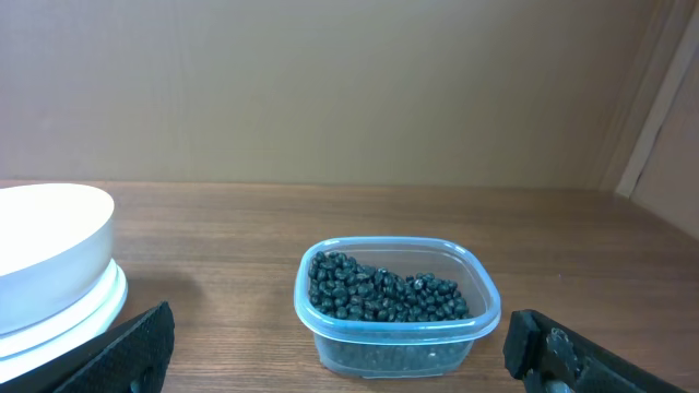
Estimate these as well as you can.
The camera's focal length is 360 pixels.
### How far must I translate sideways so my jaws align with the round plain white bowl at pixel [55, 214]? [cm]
left: 29.7

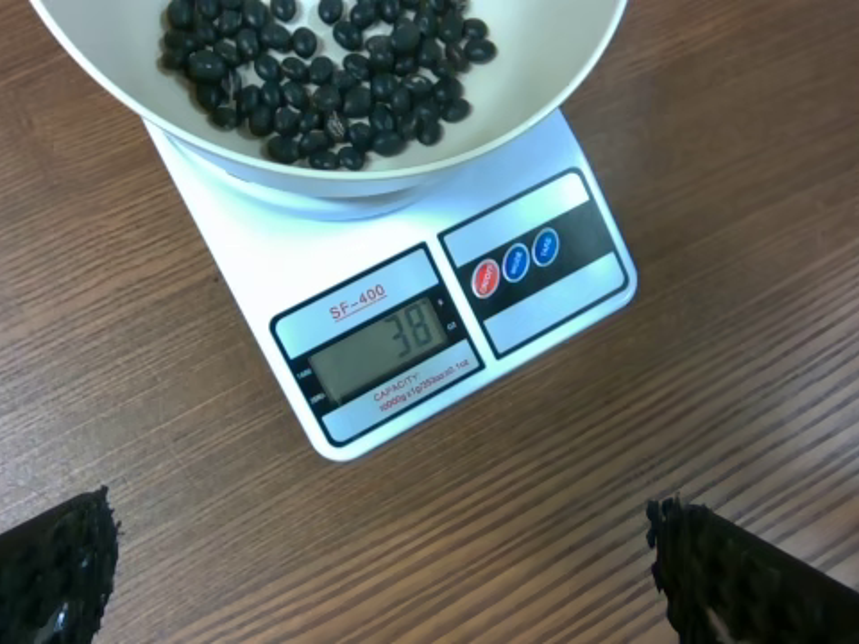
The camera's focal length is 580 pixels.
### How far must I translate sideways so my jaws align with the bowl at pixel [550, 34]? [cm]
right: 4.9

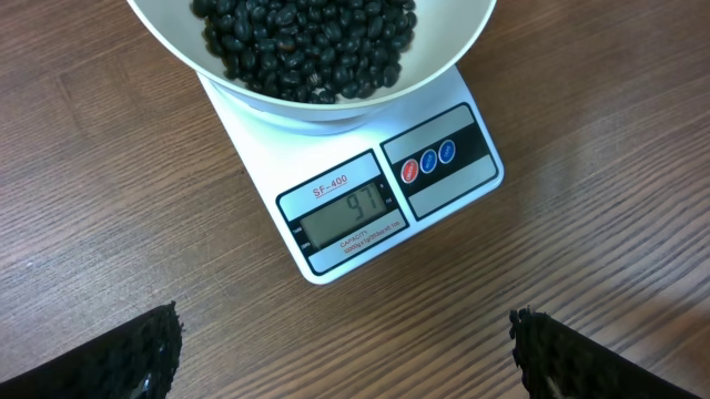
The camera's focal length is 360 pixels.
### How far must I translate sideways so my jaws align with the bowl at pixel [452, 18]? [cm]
right: 4.9

